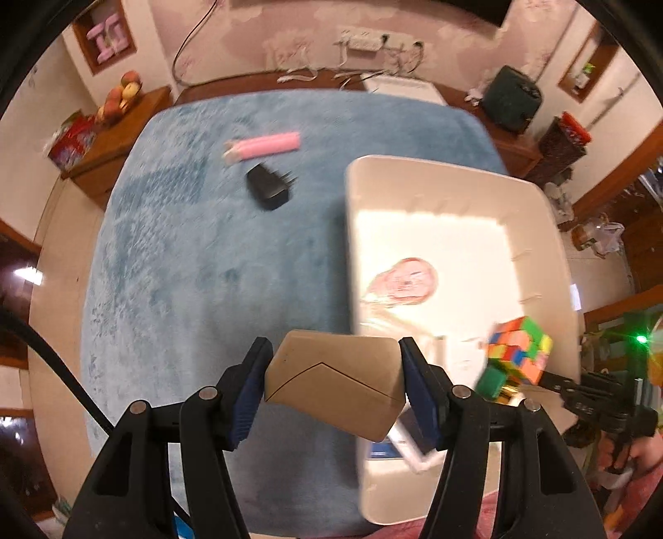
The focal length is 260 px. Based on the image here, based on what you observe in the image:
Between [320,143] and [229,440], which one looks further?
[320,143]

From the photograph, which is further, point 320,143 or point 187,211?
point 320,143

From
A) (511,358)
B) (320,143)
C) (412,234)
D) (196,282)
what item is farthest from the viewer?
(320,143)

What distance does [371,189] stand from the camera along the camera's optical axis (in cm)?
25.3

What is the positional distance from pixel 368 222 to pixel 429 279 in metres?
0.094

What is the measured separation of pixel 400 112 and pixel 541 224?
0.291 meters

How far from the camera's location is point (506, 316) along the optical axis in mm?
262

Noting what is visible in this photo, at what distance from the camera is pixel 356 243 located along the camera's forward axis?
0.623 feet

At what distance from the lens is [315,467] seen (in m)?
0.206

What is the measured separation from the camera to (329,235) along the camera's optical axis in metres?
0.282

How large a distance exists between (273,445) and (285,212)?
0.843ft

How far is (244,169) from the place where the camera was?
0.999ft

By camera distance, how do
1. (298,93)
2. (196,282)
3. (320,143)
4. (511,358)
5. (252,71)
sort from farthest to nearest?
(252,71)
(298,93)
(320,143)
(196,282)
(511,358)

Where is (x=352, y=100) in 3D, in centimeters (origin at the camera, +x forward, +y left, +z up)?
(36.3, -3.4, 30.4)

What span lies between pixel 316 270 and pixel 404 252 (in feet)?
0.326

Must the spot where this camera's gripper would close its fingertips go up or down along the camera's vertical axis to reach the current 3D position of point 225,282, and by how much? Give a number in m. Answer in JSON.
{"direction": "up", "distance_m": 0.029}

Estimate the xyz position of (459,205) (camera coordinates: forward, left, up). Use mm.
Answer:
(278, -157, 88)

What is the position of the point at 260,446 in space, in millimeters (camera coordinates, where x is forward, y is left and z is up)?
(209, 73, -171)

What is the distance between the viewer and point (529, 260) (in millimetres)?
255

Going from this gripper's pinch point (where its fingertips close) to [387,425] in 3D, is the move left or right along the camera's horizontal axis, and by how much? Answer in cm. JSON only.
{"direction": "right", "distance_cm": 2.3}

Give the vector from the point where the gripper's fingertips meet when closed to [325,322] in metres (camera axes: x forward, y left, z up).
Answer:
(0.123, 0.007, -0.010)

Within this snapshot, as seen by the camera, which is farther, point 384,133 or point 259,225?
point 384,133

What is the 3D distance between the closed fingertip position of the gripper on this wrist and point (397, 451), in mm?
142

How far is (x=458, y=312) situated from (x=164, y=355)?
33.2cm

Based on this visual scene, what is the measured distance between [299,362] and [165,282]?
0.241 metres

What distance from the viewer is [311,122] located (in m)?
0.338

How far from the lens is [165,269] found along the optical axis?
25.7 centimetres
